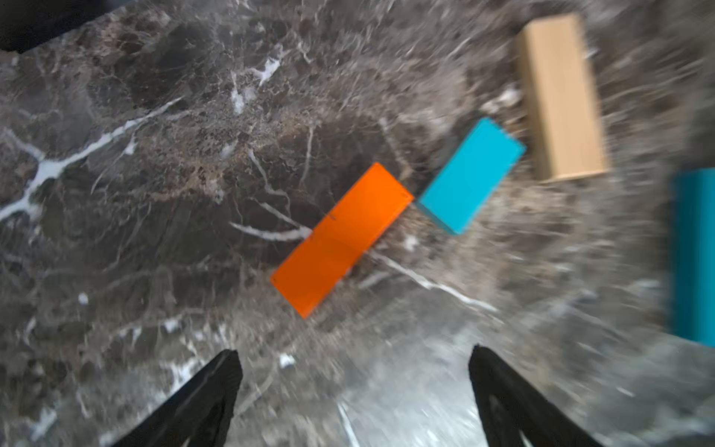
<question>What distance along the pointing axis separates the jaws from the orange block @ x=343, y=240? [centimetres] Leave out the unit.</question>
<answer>6.0</answer>
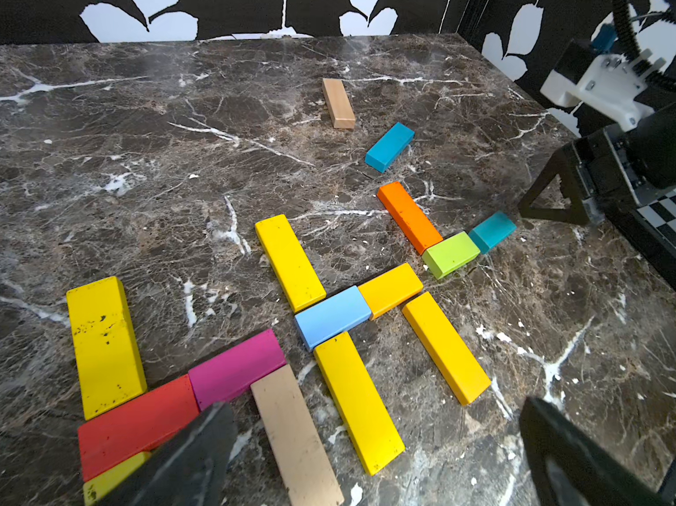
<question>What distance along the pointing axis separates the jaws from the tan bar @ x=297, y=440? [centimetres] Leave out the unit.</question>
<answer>6.0</answer>
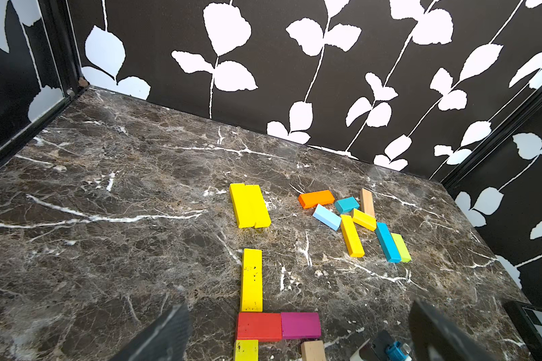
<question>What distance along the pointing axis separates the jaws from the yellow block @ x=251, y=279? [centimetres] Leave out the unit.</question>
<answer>18.0</answer>
